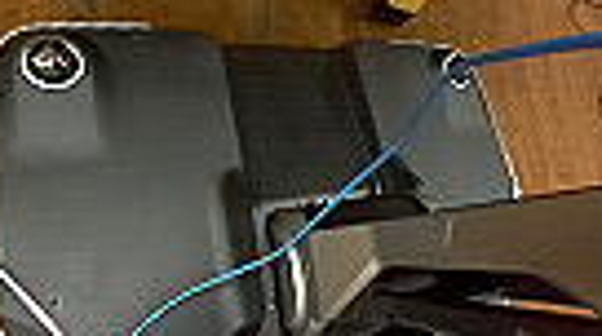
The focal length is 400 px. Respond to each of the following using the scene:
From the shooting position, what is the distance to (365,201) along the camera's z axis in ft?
1.320

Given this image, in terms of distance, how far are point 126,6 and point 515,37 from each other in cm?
103.0

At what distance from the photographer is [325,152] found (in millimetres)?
530

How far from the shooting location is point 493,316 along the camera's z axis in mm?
198

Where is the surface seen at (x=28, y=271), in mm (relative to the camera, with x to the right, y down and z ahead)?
(-237, 91, 367)

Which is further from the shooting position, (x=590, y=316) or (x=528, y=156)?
(x=528, y=156)

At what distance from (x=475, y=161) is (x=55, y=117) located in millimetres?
538

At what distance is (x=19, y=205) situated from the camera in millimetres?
382

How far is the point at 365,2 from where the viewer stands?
960 mm

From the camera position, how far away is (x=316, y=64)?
1.929 feet

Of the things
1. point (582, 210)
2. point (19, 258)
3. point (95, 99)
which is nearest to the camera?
point (582, 210)

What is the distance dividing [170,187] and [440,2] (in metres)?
0.931

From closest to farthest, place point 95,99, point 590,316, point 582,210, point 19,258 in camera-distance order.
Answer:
point 582,210
point 590,316
point 19,258
point 95,99

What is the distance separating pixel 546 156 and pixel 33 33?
117.9 centimetres

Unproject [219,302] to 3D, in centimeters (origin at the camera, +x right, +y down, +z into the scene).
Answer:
(-7.8, 13.1, 39.4)

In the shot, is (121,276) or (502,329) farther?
(121,276)

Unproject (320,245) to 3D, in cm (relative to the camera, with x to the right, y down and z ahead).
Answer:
(1.7, 6.3, 32.8)

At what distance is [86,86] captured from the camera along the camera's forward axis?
1.400ft

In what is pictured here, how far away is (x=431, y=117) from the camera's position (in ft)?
1.916

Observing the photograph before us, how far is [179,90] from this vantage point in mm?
457

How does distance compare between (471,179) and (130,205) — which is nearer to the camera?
(130,205)

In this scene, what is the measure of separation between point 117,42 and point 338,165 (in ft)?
0.966

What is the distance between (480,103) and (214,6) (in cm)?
54.3
